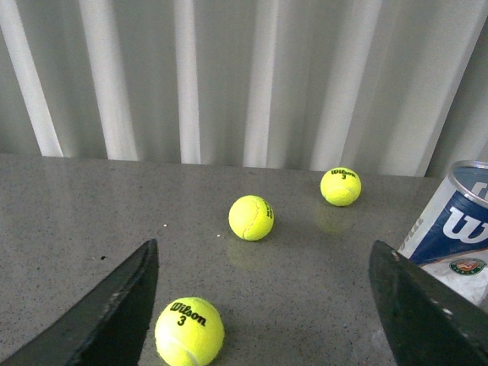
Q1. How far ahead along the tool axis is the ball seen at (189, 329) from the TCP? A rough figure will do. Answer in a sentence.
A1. It's 13cm.

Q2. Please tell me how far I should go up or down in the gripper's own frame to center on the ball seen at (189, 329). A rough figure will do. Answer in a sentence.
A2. Go 21cm down.

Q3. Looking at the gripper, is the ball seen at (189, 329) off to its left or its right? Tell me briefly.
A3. Should be left.

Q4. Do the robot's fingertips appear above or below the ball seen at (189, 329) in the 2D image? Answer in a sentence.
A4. The robot's fingertips appear above the ball seen at (189, 329) in the 2D image.

